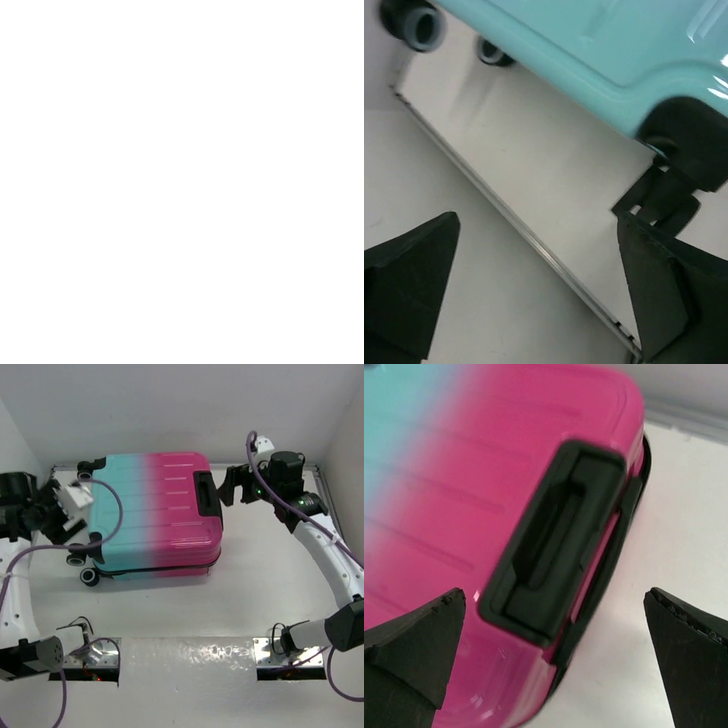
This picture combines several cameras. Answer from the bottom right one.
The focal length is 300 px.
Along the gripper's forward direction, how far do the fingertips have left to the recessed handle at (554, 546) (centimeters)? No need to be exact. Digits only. 9
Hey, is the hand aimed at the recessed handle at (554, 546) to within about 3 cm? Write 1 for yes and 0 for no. 0
